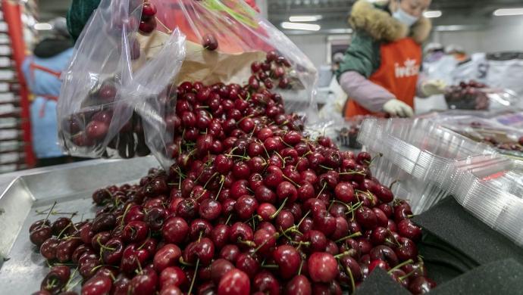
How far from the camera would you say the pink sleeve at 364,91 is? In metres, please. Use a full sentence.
The pink sleeve at 364,91 has a depth from the camera of 1.602 m.
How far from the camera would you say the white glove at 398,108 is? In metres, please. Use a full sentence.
The white glove at 398,108 has a depth from the camera of 1.512 m.
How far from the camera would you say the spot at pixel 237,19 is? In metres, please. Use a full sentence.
The spot at pixel 237,19 has a depth from the camera of 0.990 m.
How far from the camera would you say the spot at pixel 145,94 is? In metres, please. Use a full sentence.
The spot at pixel 145,94 has a depth from the camera of 0.794 m.
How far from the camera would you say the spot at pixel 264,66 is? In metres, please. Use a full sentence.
The spot at pixel 264,66 has a depth from the camera of 1.056 m.
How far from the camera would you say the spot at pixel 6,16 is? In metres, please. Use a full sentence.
The spot at pixel 6,16 has a depth from the camera of 1.557 m.
